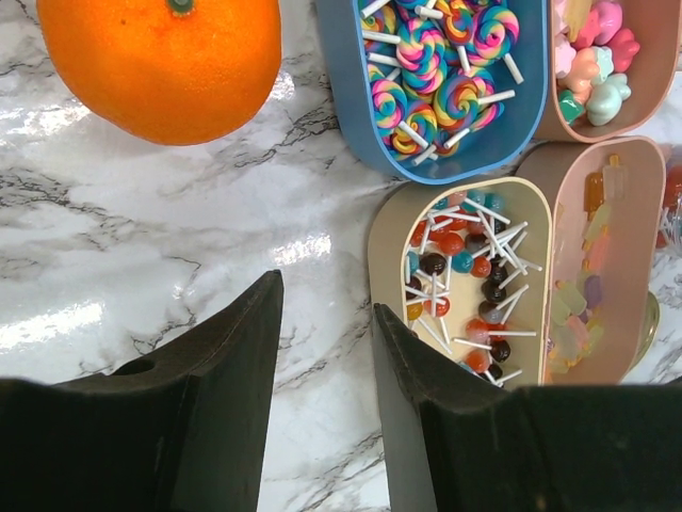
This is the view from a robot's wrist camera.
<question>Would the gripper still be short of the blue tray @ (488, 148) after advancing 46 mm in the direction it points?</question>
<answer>yep</answer>
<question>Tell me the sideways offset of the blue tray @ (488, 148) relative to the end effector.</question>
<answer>0.084 m right</answer>
